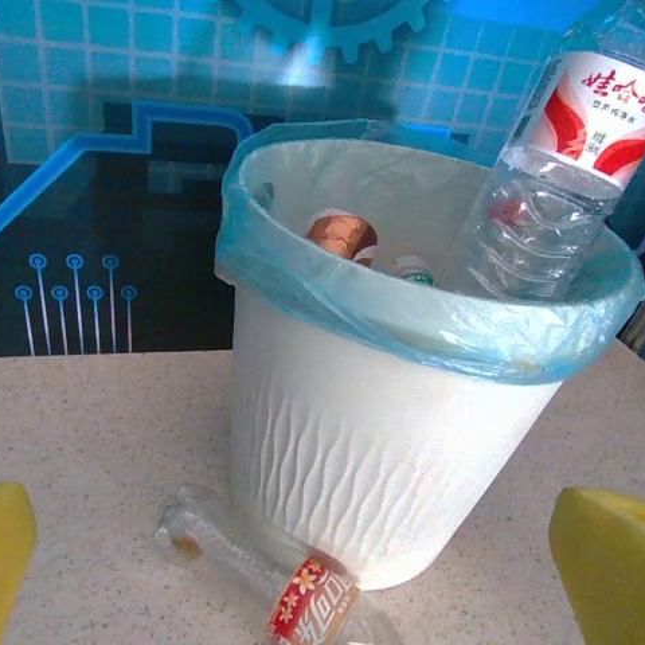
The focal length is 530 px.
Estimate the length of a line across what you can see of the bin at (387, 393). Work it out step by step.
True size ≈ 35.0 cm
Edge pixels: (230, 485), (486, 168)
Size in pixels = √((486 - 230)² + (485 - 168)²) = 407 px
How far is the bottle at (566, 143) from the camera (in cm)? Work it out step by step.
True size ≈ 6.0 cm
Edge pixels: (521, 117), (629, 179)
Size in pixels = √((629 - 521)² + (179 - 117)²) = 125 px
Depth = focal length · true size / size in pixels = 530 · 6.0 / 125 = 25.4 cm
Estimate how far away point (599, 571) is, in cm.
7.9
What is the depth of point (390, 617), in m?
0.417
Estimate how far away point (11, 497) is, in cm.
8.8
